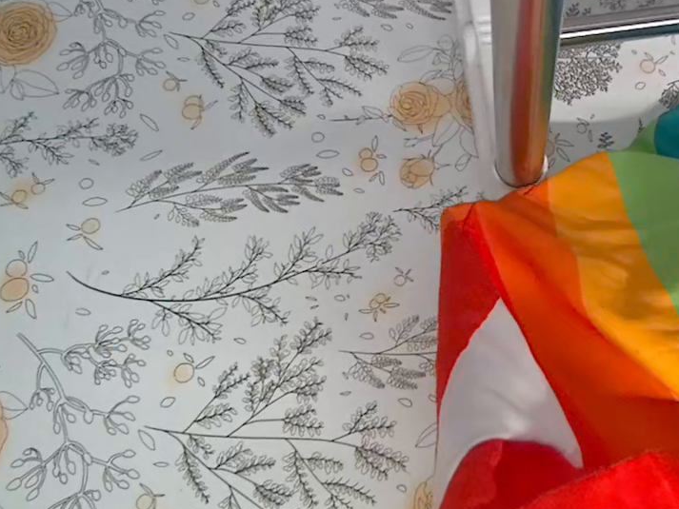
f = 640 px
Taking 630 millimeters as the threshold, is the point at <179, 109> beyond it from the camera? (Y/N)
N.
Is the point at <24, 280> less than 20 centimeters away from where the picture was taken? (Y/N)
N.
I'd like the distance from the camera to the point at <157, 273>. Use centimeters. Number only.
37.8
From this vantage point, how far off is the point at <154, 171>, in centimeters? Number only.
39.4
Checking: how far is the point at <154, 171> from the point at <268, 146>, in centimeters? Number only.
5.8
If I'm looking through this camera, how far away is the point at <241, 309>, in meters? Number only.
0.363
